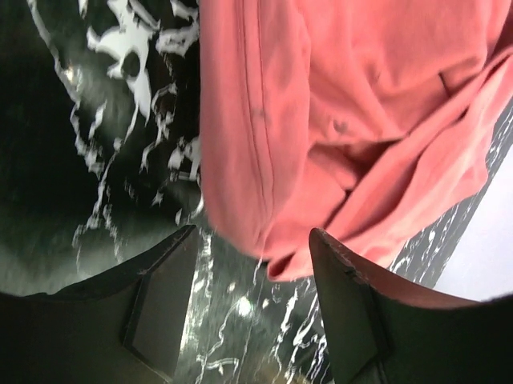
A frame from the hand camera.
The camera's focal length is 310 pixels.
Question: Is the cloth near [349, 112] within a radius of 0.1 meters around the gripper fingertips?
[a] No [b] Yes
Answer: b

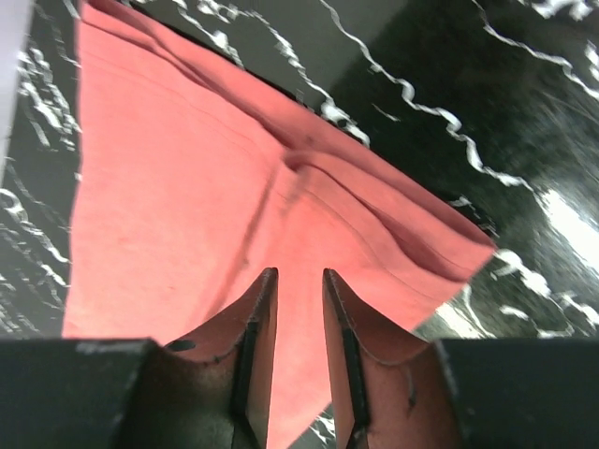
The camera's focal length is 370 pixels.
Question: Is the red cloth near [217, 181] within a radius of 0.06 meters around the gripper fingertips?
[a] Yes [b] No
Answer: b

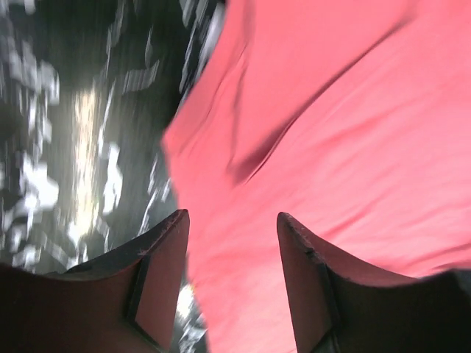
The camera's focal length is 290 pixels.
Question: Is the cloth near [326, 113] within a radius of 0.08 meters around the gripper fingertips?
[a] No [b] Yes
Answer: a

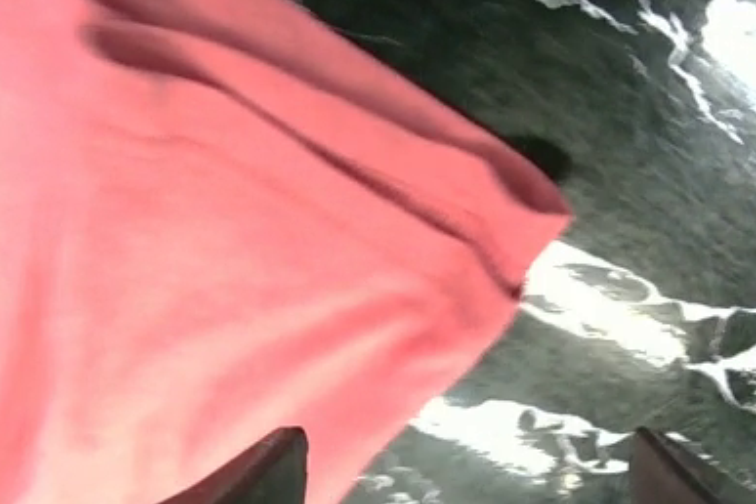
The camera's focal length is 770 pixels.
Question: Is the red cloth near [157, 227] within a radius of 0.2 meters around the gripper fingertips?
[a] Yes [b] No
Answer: a

